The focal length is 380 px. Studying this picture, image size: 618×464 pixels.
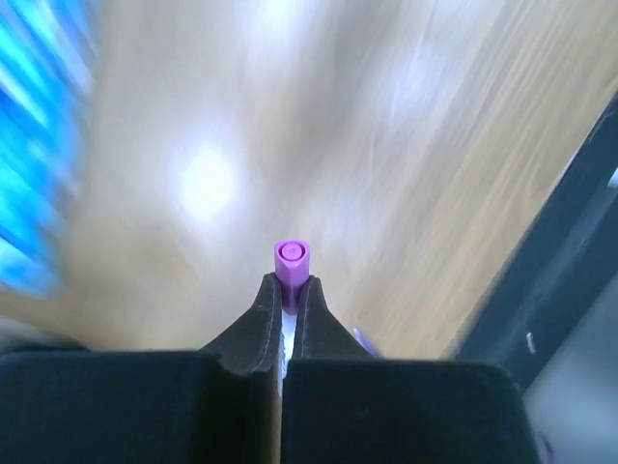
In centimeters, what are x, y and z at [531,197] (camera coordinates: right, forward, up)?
(23.3, 39.7, 4.1)

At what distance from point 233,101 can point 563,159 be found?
1.122 feet

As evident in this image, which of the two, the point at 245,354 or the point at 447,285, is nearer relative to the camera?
the point at 245,354

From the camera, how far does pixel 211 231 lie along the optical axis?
0.375 meters

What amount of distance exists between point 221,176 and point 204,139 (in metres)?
0.037

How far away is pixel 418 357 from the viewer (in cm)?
42.6

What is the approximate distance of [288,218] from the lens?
0.379 m

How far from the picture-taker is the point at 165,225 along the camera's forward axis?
37.0 cm

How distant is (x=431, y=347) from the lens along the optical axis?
425mm

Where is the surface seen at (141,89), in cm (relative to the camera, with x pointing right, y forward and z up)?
(-15.5, 34.2, 13.4)

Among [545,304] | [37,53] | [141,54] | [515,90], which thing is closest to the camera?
[37,53]

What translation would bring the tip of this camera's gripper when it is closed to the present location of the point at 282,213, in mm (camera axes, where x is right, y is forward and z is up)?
(-23, 228, 42)

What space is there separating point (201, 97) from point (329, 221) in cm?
16.9

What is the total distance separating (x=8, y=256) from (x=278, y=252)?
31.8 centimetres

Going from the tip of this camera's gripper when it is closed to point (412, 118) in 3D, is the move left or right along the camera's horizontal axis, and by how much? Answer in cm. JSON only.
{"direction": "right", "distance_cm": 10.5}

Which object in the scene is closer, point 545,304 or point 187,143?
point 187,143

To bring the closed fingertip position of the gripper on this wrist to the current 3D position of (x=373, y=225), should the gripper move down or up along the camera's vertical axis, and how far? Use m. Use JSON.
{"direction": "up", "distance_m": 0.030}

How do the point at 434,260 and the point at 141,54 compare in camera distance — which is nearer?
the point at 141,54

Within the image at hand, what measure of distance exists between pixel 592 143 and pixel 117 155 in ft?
1.566

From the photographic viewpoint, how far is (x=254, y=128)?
0.358 metres

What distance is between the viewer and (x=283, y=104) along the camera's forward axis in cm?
35.6

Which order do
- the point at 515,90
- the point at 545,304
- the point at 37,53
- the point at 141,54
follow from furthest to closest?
the point at 545,304, the point at 515,90, the point at 141,54, the point at 37,53

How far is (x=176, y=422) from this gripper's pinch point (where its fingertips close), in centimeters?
11.7

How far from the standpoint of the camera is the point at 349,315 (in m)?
0.408

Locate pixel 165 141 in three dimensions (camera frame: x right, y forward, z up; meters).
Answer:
(-0.137, 0.353, 0.089)

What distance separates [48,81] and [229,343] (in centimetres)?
32.9

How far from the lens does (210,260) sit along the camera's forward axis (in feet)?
1.251
